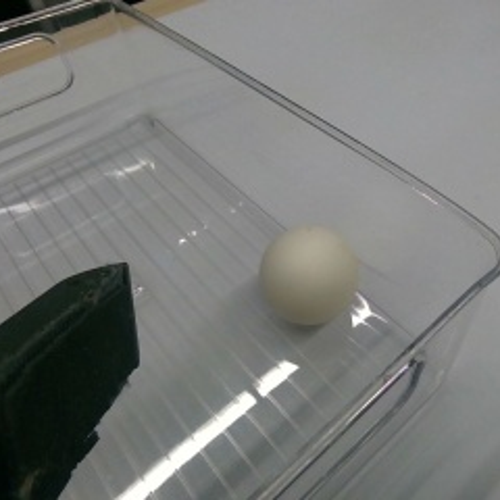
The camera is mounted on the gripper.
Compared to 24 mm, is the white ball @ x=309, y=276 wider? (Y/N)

Y

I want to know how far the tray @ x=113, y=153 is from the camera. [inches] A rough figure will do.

11 in

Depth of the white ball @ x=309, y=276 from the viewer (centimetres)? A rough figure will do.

17 cm

